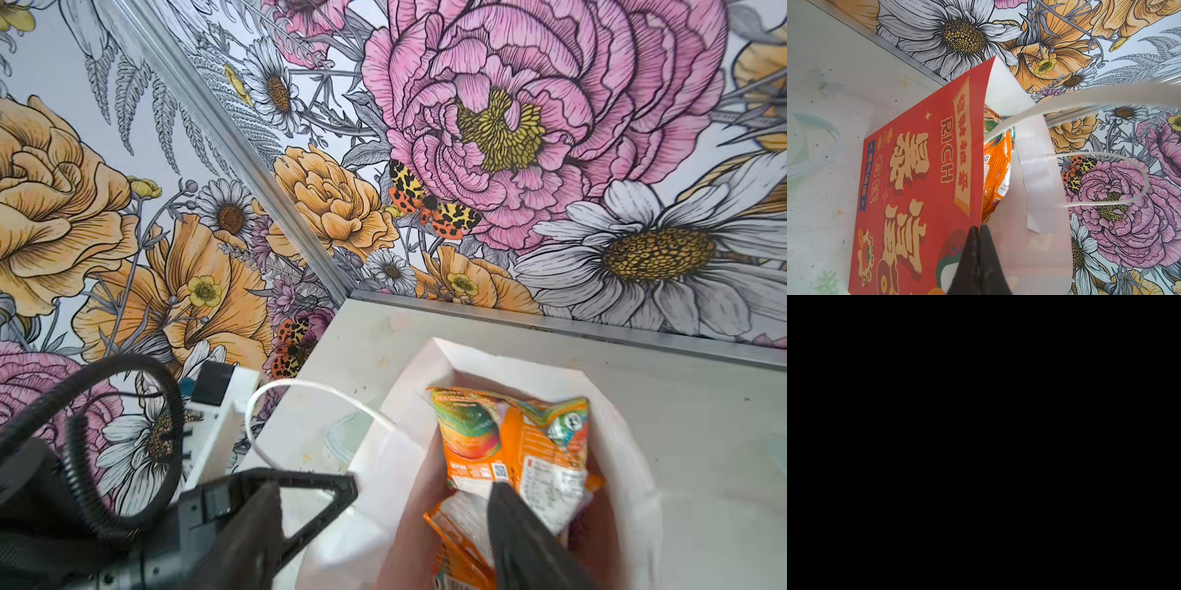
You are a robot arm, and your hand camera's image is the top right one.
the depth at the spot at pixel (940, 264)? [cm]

12.3 cm

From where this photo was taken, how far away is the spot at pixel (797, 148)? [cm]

21.6 cm

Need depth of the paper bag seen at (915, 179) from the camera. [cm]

16.5 cm

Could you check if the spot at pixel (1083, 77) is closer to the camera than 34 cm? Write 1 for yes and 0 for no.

0

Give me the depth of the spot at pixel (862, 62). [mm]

307 mm

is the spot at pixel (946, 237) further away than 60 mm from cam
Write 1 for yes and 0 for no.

1

